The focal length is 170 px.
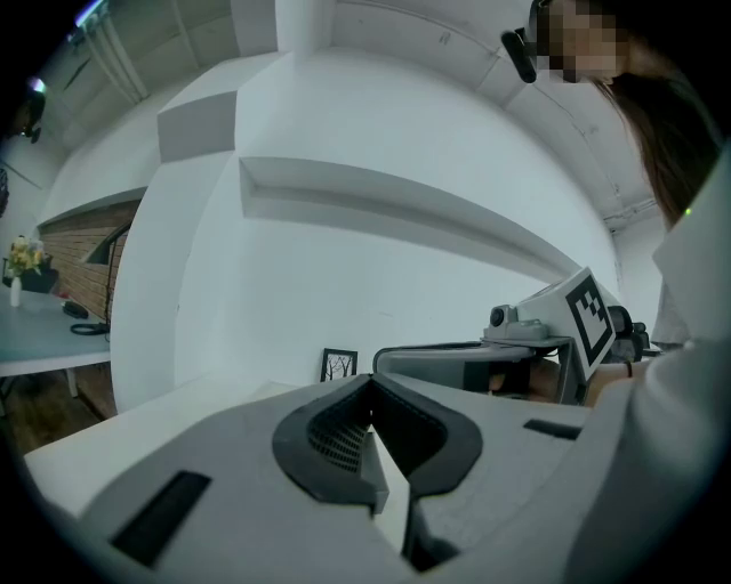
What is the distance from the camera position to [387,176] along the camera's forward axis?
505 millimetres

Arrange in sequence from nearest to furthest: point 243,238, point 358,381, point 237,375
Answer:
point 358,381
point 237,375
point 243,238

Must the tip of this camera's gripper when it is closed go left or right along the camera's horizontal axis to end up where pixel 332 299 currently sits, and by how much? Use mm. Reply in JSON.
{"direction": "left", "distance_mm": 122}

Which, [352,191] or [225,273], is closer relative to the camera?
[225,273]

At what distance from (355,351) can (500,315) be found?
1.593ft

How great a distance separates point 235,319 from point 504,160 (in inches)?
56.57

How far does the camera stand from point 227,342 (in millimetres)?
488

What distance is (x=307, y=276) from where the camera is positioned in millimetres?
570

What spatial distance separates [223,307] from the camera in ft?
1.641

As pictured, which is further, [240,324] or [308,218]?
[308,218]

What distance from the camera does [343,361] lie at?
53.5 cm

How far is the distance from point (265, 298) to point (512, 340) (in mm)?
624

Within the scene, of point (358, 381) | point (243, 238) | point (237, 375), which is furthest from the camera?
point (243, 238)

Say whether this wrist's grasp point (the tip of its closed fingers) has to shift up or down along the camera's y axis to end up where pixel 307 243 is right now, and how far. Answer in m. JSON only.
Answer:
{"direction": "up", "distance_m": 0.223}

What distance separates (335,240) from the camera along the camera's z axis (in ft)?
1.977

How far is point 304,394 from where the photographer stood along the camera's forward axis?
7.5 centimetres

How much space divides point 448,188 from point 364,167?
0.301 m

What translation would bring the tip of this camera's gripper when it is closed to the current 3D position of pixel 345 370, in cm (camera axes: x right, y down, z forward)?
(-7.6, 20.2, 41.5)

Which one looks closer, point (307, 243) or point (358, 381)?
point (358, 381)

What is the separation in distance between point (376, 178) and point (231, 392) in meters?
0.797

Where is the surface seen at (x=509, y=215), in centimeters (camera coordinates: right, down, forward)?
(61.7, -32.9, 58.1)

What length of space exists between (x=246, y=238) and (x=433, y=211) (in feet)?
2.440

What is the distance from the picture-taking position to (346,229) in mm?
615

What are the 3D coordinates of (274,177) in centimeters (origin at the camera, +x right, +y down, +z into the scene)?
(-34.2, -42.5, 52.9)

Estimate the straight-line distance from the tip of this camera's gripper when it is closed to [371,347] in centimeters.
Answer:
48.3

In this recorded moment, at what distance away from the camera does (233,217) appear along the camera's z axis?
488mm

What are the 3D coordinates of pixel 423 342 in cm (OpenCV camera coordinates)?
(20.9, 19.2, 60.7)
